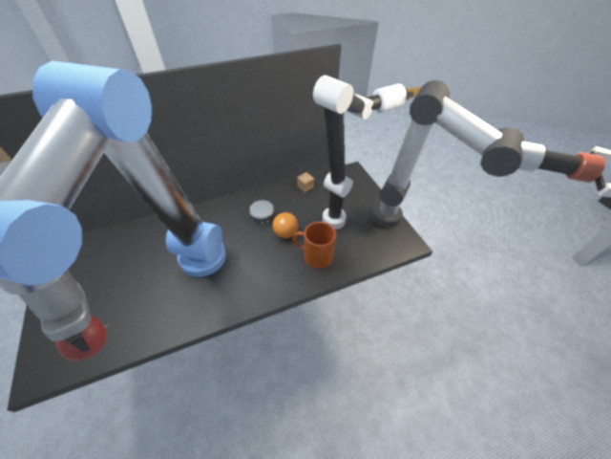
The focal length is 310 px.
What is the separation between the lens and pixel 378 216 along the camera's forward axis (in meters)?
1.03

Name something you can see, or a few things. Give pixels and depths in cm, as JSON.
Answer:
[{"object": "can", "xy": [262, 211], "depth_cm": 104.1}, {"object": "mug", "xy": [317, 236], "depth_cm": 95.8}]

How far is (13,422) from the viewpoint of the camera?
130.1cm

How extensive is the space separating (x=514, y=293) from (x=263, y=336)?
1.41 m

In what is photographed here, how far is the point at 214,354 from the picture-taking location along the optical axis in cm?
148.7

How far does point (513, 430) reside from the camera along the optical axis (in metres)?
1.30

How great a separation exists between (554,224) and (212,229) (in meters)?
2.27

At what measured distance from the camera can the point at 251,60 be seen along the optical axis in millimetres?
1076

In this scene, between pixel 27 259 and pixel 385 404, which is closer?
pixel 27 259

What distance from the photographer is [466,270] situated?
1.81 m

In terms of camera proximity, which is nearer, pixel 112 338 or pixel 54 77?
pixel 54 77

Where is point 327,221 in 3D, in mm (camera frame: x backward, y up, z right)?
(-1019, 27, 75)

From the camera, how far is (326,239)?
37.58 inches

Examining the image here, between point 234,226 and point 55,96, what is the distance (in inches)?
25.22

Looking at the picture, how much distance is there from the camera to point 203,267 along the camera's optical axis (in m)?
0.90

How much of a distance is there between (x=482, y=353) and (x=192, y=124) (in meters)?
1.68

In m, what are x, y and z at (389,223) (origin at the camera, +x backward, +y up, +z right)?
(-1.027, 0.021, 0.284)
